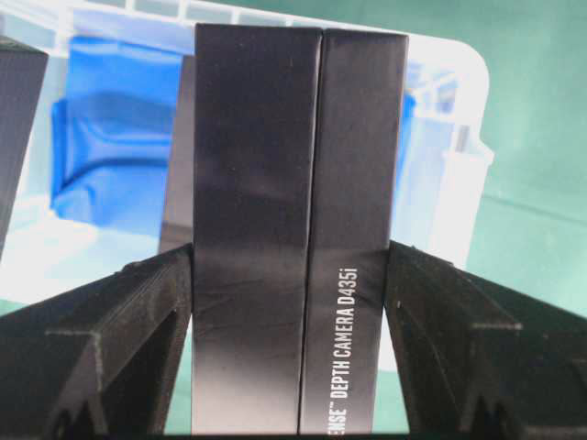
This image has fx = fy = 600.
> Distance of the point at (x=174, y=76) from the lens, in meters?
0.515 meters
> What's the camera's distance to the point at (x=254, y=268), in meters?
0.148 meters
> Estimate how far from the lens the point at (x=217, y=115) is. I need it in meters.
0.130 meters
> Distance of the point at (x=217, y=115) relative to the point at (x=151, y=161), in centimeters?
41.6 centimeters
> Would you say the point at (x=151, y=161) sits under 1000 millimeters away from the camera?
Yes
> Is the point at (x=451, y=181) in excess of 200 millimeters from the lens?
Yes
